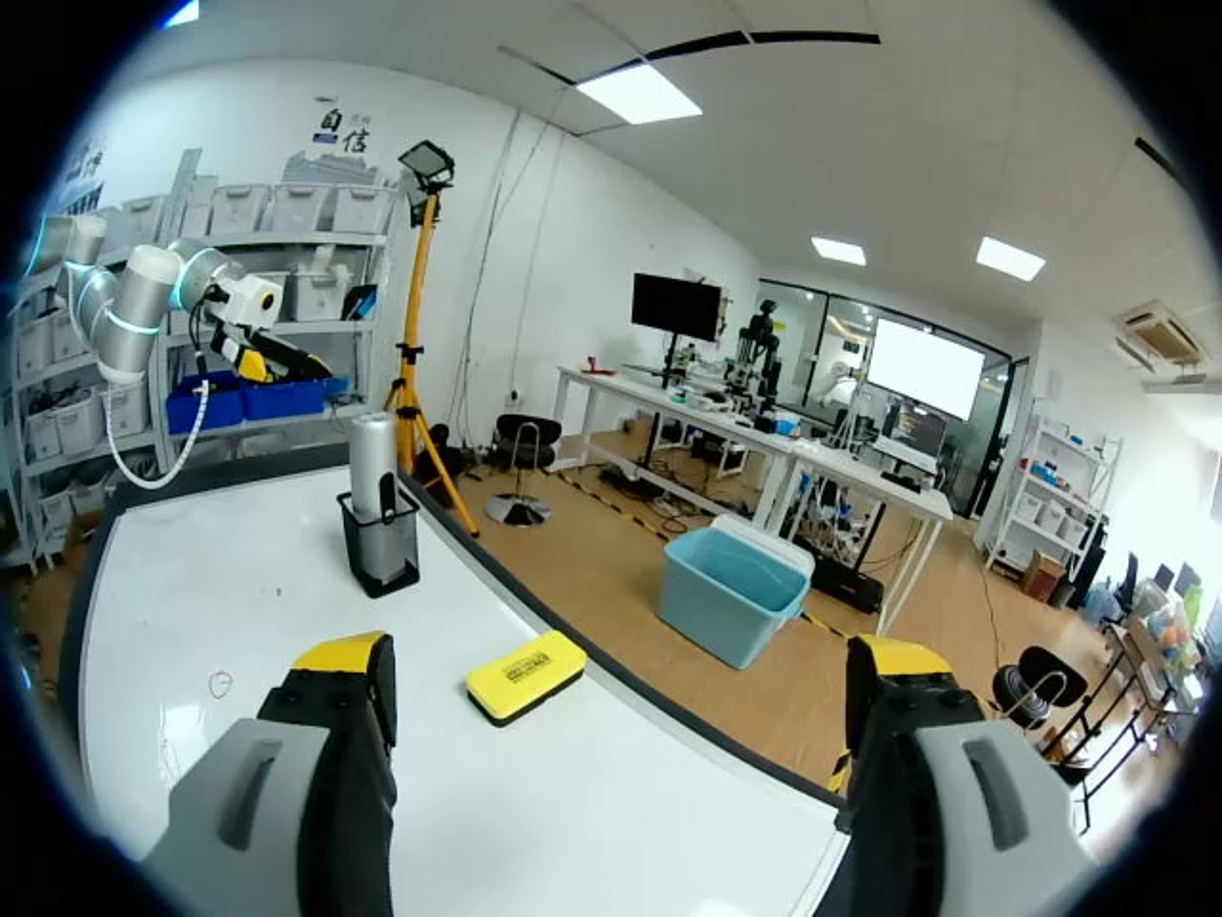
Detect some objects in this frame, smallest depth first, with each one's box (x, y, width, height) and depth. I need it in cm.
1. yellow whiteboard eraser: [466, 630, 120, 96], 28.5 cm
2. black mesh pen holder: [336, 487, 84, 111], 35.9 cm
3. white desk: [766, 439, 187, 195], 127.3 cm
4. white storage bin: [334, 185, 59, 50], 128.5 cm
5. light blue plastic bin: [659, 527, 151, 142], 133.7 cm
6. black monitor: [632, 273, 90, 69], 238.8 cm

